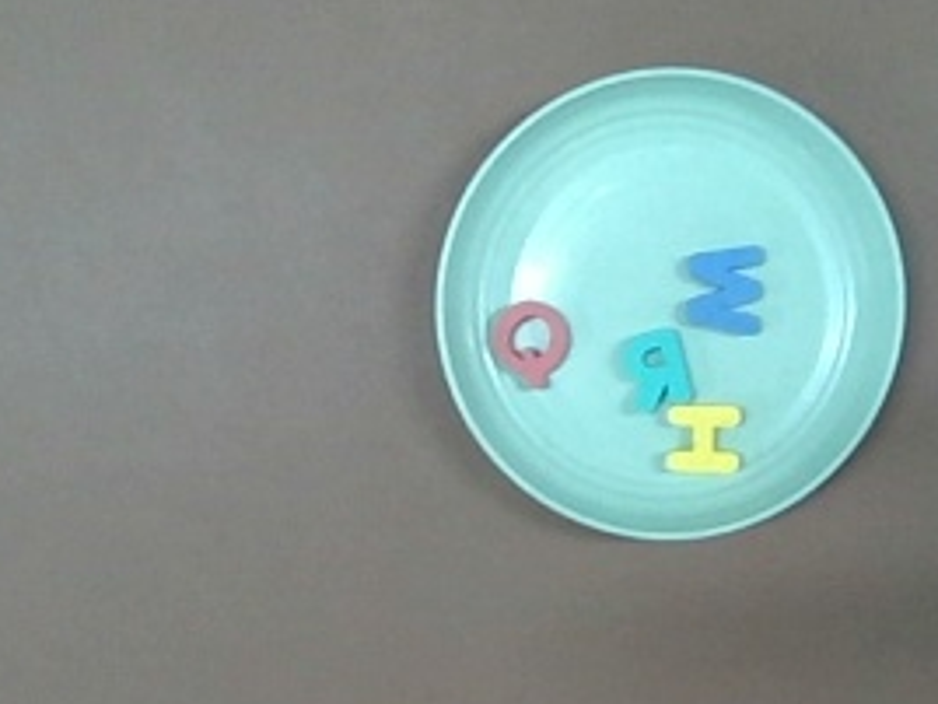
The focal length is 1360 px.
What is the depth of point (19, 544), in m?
0.623
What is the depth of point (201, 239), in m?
0.605
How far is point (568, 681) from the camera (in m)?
0.624
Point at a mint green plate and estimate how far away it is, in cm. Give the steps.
Position in the image: (642, 173)
Edge pixels: (672, 68), (672, 537)
Apparent span = 537 − 68 = 469 px
Real span ≈ 20.0 cm
Depth = focal length × real span / apparent span = 1360 × 20.0 / 469 = 58.0 cm
